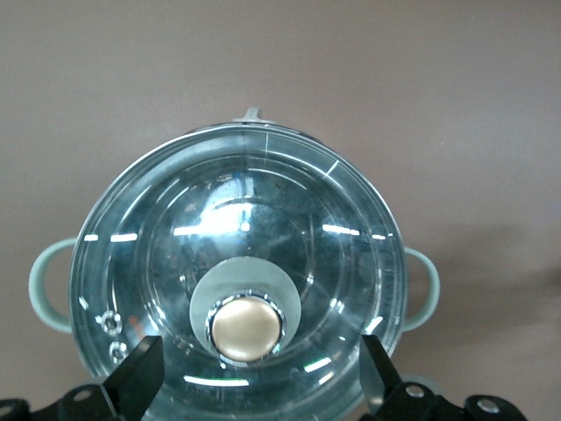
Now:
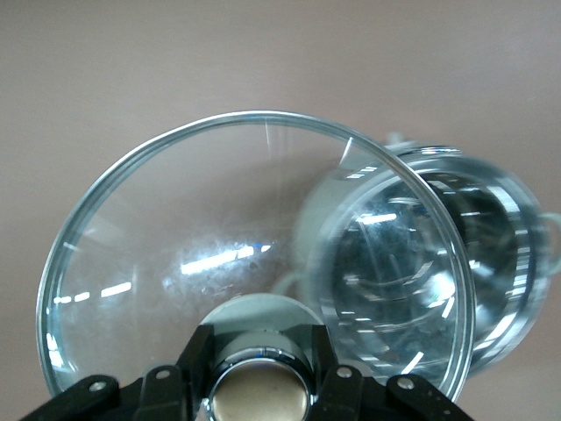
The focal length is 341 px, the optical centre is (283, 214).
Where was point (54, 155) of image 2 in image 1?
out of view
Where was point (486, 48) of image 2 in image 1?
[398, 78]
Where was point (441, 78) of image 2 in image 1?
[343, 94]
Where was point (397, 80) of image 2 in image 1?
[294, 82]
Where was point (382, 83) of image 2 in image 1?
[277, 81]
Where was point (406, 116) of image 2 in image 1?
[296, 124]
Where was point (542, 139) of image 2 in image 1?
[443, 192]
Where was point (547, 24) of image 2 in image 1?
[462, 73]
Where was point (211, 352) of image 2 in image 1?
on the gripper
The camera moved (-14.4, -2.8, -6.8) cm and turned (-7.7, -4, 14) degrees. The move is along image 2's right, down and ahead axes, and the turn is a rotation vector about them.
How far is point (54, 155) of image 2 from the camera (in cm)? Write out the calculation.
Same point in image 1: out of view, so can't triangulate
Depth by eye ≈ 39.5 cm
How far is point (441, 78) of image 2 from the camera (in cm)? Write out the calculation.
Same point in image 1: (343, 94)
Lens distortion: small
With the camera's turn undone = (343, 94) rotated by (7.7, 4, -14) degrees = (333, 23)
Disparity in x = 333 - 441 = -108 px
Pixels from centre = 333 - 283 = 50 px
Depth = (focal length * move right - pixels from centre * move ahead) / disparity = (341 * (-14.4) - 50 * (-6.8)) / (-108) = (-4910.4 - (-340)) / (-108) = -4570.4 / (-108) = 42.3 cm
